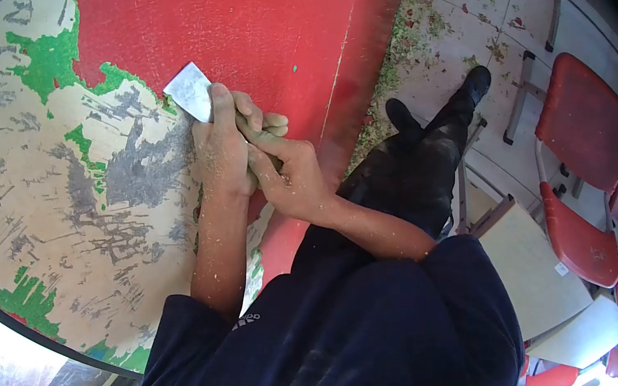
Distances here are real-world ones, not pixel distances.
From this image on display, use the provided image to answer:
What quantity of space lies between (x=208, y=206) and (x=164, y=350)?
18.5 cm

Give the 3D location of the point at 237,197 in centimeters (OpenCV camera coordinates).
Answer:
(-7.6, 0.4, 26.1)

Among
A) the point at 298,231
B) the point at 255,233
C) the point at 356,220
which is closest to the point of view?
the point at 356,220

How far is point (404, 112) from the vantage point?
3.822 feet

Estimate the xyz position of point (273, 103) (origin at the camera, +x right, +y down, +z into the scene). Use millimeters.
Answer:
(-55, -147, 391)

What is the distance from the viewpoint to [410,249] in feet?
1.07

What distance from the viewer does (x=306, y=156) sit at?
25.0 centimetres

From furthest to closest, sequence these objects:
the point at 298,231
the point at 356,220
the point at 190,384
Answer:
the point at 298,231 > the point at 356,220 > the point at 190,384

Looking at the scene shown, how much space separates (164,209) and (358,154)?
1.29 meters

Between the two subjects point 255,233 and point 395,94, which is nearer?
point 255,233

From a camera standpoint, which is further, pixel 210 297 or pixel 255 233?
pixel 255 233

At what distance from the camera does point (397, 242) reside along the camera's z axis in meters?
0.32

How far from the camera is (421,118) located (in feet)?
3.71

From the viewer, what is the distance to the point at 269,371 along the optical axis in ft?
0.61

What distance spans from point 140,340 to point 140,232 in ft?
0.71

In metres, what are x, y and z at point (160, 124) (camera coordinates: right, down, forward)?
(-0.142, -0.072, 0.209)

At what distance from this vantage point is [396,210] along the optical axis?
1.620 ft

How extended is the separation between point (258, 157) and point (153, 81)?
0.426 ft

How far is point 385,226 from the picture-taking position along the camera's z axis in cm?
31.6

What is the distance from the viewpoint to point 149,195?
232 millimetres

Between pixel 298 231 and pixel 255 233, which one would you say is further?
pixel 298 231

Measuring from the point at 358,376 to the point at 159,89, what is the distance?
0.995 ft

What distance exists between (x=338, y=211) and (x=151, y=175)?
8.28 inches
